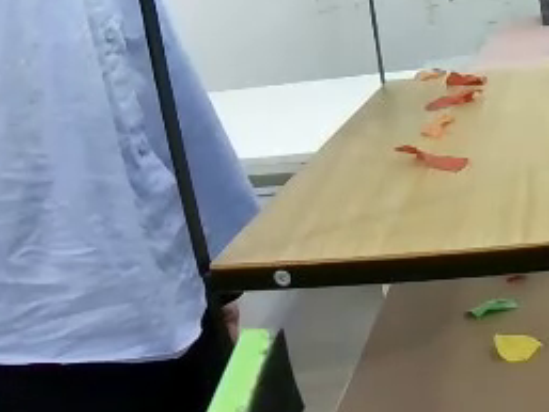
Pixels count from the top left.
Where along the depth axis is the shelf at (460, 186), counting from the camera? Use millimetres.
387 millimetres

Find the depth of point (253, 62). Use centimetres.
278.5 centimetres

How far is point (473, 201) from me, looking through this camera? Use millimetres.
361 millimetres

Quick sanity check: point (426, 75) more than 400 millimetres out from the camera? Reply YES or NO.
YES

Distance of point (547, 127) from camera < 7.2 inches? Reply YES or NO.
NO

